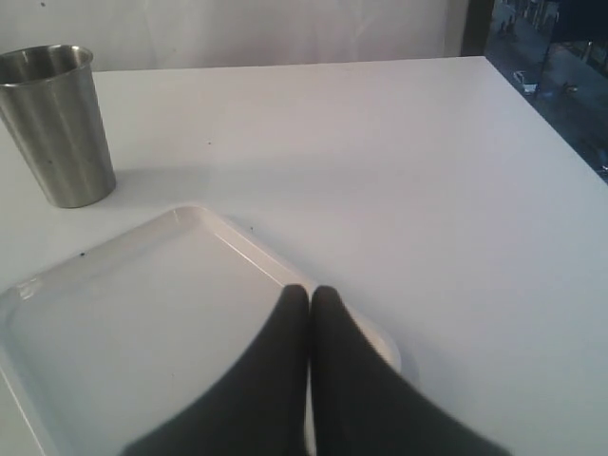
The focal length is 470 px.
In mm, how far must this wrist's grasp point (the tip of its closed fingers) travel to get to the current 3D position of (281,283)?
226

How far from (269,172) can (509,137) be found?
10.47 inches

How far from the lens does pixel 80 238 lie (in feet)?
1.294

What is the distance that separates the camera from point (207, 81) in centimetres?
68.6

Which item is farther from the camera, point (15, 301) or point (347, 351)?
point (15, 301)

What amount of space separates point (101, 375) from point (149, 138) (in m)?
0.318

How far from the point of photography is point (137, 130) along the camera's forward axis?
0.560 metres

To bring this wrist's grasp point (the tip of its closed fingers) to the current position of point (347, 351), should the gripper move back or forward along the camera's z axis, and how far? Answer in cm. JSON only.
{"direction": "back", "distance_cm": 3.5}

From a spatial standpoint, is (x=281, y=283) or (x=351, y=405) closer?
(x=351, y=405)

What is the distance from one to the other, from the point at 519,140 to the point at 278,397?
50.7 cm

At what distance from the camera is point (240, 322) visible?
316mm

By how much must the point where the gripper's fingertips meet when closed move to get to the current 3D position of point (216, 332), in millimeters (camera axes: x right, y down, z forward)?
(-59, 49, 191)

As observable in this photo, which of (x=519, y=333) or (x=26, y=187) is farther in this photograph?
(x=26, y=187)

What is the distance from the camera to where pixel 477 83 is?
2.112ft

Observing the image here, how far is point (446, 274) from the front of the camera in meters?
0.346

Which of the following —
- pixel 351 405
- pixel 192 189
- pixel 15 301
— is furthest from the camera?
pixel 192 189

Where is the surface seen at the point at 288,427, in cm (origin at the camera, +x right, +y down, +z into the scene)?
(-0.2, 2.9, 6.2)

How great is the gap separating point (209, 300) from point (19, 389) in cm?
12.2

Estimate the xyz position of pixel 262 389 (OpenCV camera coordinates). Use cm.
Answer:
(-0.6, 2.8, 7.3)

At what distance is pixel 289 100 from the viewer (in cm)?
62.1

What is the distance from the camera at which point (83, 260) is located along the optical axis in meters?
0.363

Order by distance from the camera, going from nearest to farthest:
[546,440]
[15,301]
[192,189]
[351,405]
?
1. [351,405]
2. [546,440]
3. [15,301]
4. [192,189]

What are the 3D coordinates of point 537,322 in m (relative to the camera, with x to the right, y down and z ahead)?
(0.152, 0.075, 0.307)

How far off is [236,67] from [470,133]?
376mm

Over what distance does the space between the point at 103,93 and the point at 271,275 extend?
452 millimetres

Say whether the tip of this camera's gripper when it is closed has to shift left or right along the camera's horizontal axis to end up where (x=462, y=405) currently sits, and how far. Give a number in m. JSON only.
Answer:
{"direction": "right", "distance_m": 0.087}

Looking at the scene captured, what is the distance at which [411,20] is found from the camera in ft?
2.319
